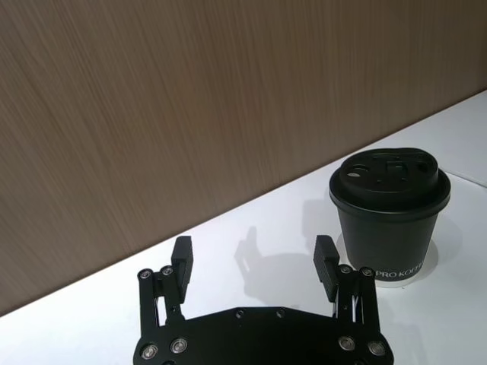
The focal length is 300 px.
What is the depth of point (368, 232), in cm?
22.3
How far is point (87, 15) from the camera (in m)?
0.275
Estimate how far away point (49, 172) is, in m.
0.309
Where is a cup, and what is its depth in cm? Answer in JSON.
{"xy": [389, 214], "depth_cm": 20.4}
